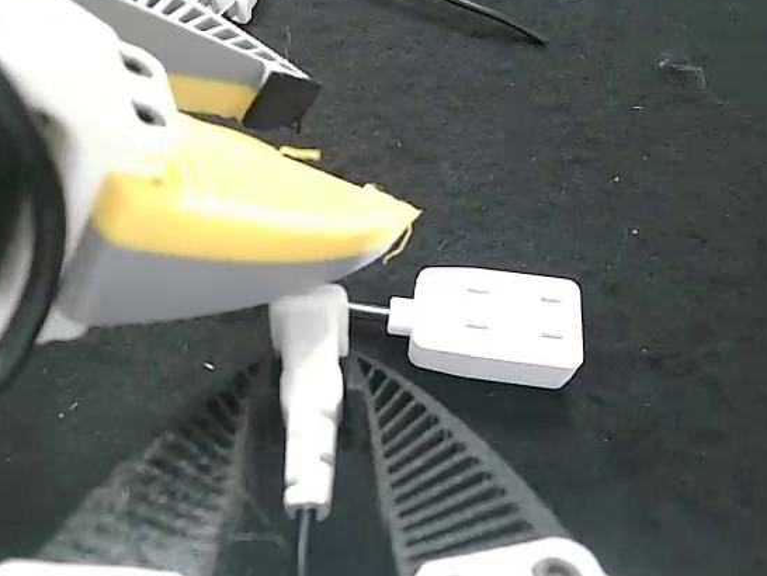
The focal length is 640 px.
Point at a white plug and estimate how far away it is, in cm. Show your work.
Pixel: (309, 387)
Edge pixels: (281, 405), (341, 401)
Apparent span = √((341 − 281)² + (405 − 401)²) = 60 px
Actual span ≈ 1.1 cm
Depth = focal length × actual span / apparent span = 640 × 1.1 / 60 = 11.7 cm
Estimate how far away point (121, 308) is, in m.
0.091
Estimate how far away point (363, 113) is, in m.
0.251
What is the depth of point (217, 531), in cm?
8.4
